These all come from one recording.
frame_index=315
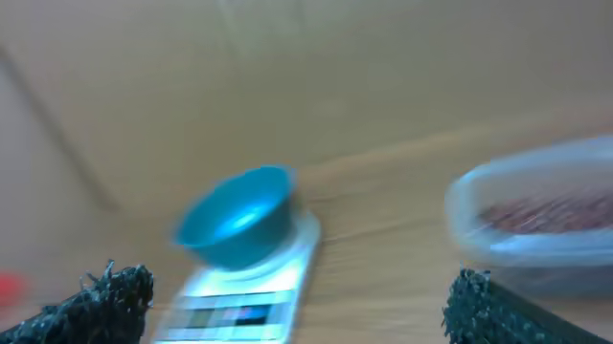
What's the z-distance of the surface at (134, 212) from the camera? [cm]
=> 82.4 centimeters
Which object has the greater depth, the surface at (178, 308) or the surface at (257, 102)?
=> The surface at (257, 102)
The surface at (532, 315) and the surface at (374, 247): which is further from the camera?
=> The surface at (374, 247)
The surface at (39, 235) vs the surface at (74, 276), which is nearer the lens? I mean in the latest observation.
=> The surface at (74, 276)
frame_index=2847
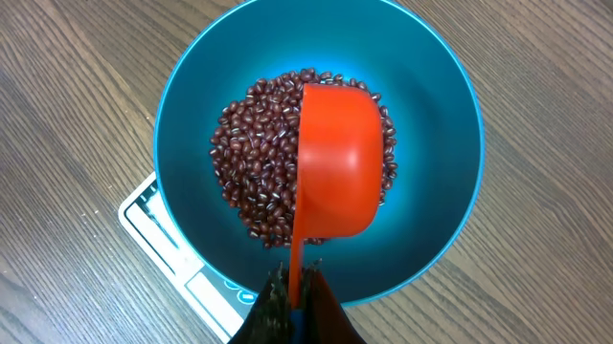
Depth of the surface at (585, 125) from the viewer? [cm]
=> 26.0 centimeters
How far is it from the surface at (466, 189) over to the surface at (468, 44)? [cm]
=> 17.7 centimeters
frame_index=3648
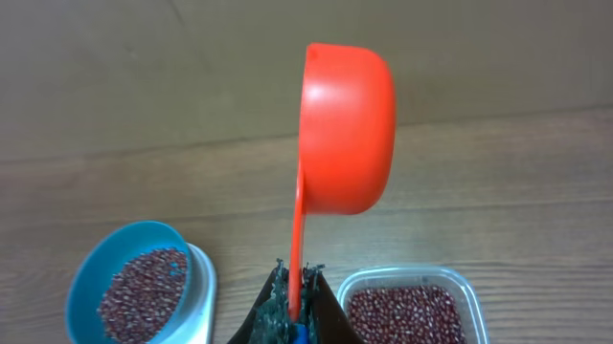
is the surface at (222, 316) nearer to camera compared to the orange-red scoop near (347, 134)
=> No
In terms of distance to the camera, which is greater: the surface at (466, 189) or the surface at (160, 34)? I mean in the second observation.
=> The surface at (160, 34)
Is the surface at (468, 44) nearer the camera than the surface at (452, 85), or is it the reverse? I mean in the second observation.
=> The surface at (452, 85)
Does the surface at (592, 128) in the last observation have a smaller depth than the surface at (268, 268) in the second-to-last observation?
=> No
